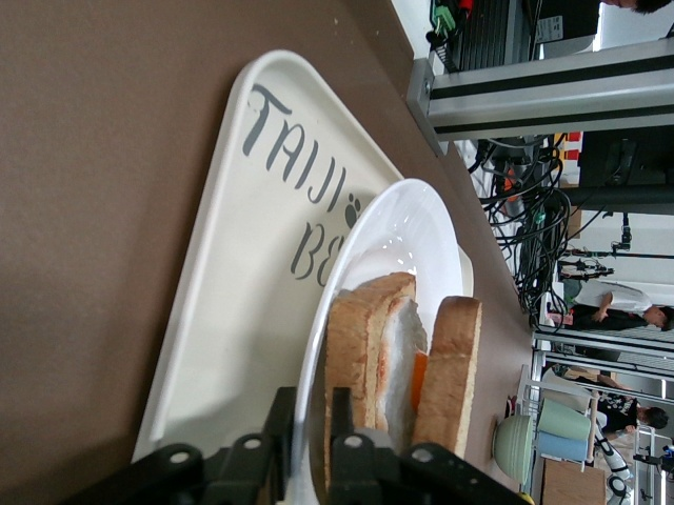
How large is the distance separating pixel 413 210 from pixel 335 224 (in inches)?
2.26

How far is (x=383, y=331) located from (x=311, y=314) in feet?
0.12

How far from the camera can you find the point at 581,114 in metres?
0.27

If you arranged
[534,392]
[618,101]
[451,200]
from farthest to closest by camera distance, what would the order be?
[534,392], [451,200], [618,101]

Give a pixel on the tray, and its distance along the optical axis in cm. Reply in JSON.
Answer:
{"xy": [238, 274], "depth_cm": 15.1}

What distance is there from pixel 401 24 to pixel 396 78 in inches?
1.63

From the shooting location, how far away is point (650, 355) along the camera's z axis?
3.826 ft

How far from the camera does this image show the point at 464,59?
39.0 centimetres

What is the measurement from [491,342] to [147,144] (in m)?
0.63

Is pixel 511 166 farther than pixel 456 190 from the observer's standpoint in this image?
Yes

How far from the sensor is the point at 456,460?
4.22 inches

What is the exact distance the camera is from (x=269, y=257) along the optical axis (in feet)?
0.54

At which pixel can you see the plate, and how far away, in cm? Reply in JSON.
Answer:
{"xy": [411, 226], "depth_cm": 25.2}

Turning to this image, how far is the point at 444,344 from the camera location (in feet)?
0.63

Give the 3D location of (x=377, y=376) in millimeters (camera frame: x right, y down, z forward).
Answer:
(16, 52, 177)

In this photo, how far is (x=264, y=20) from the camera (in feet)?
0.53

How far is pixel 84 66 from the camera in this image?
0.10 metres

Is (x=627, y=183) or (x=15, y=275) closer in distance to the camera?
(x=15, y=275)

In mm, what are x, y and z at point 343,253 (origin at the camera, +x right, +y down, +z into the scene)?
(1, -2, 154)
